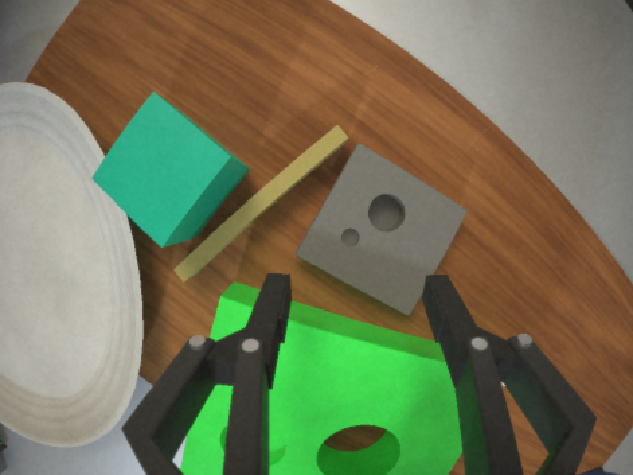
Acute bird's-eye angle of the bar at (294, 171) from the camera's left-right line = 41°
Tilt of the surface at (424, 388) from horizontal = 0°
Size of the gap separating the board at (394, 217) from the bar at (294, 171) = 0.6 cm
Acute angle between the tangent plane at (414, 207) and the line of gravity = 90°
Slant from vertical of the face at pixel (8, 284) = 90°
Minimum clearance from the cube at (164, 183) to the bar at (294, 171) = 0.7 cm
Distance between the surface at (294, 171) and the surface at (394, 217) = 6.2 cm
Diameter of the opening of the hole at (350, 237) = 1.0 cm
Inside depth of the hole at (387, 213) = 1.2 cm
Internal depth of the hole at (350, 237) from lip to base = 0.4 cm
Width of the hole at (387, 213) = 2.0 cm
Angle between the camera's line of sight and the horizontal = 84°
